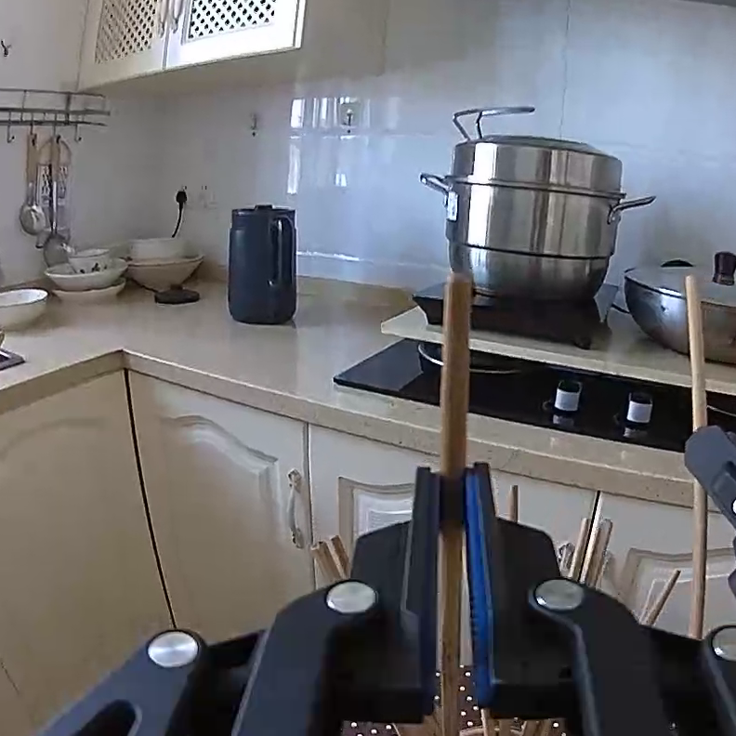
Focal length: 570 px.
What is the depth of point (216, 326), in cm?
108.0
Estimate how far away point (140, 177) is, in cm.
145.7
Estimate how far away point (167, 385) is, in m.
0.887
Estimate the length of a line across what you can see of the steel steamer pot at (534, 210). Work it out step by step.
True span ~ 28.7 cm
Edge pixels: (451, 168), (609, 261)
Apparent span = sqrt((609 - 451)**2 + (261 - 168)**2) = 183 px
